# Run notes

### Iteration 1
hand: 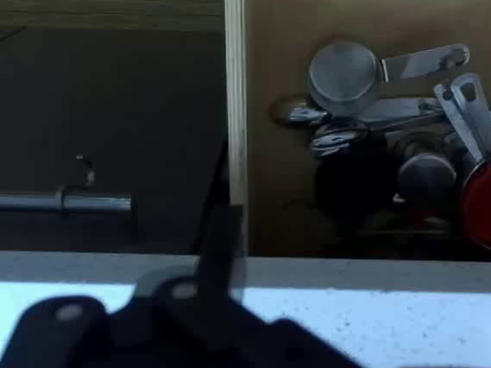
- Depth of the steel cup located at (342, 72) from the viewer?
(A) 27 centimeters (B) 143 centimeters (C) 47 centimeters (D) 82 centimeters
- C
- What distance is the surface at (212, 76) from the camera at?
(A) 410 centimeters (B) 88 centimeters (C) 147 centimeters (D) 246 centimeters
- B
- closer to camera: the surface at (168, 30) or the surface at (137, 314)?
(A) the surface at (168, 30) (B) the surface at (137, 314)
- B

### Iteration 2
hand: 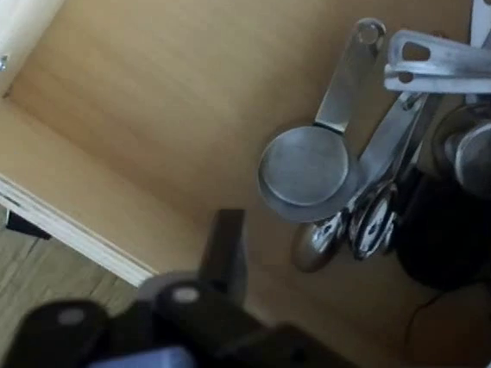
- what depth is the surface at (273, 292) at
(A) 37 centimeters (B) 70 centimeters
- A
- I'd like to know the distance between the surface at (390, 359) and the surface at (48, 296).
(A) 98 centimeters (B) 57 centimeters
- A
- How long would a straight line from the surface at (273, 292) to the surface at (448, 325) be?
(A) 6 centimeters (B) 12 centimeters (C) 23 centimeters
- B

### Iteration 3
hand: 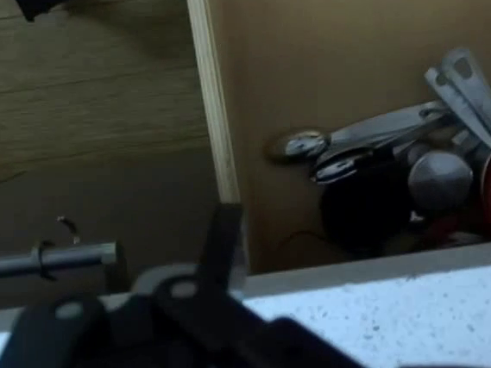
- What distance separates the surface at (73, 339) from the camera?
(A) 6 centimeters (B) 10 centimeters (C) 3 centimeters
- B
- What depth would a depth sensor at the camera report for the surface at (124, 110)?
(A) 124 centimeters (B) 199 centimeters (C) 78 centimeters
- A
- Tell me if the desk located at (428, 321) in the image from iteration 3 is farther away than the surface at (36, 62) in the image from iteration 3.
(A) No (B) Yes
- A
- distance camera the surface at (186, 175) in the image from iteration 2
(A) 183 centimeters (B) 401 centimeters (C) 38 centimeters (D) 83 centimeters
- C
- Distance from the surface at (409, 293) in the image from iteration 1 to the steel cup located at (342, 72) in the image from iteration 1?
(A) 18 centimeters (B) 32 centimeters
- A
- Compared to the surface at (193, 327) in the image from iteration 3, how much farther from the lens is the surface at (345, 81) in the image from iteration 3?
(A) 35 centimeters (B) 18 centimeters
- A
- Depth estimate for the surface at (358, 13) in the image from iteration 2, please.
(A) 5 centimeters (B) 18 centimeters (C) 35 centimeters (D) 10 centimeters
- C
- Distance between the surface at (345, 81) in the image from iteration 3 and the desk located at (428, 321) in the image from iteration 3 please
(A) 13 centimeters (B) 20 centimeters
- B
